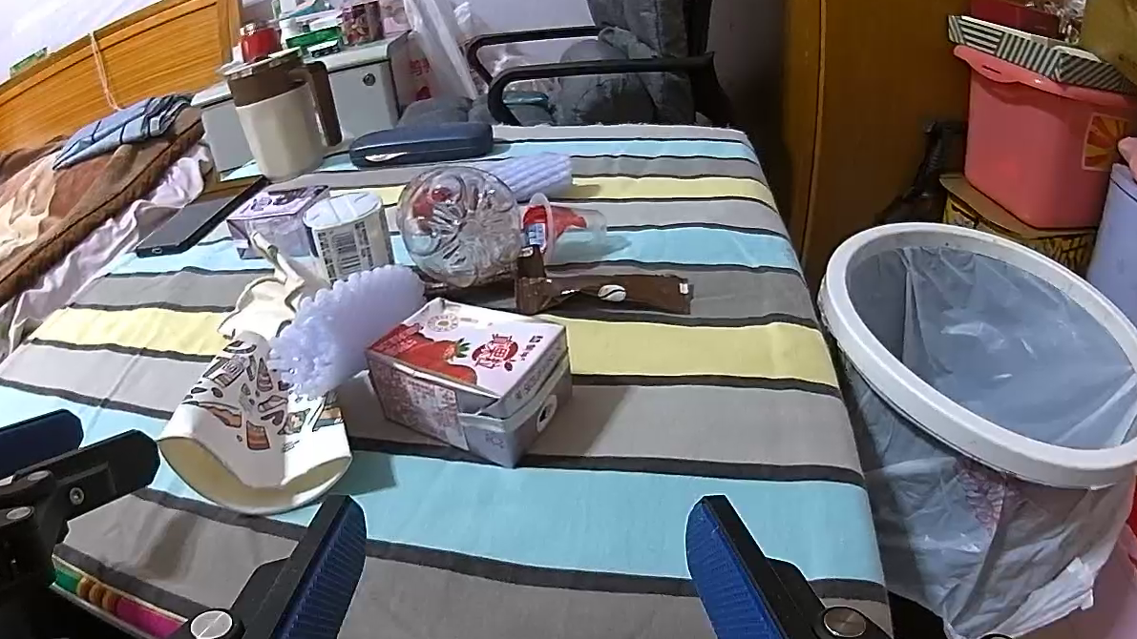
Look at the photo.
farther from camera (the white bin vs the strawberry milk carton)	the white bin
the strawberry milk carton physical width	80 millimeters
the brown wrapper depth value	297 millimeters
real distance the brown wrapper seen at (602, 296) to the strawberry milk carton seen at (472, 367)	104 millimeters
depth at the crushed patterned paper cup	218 millimeters
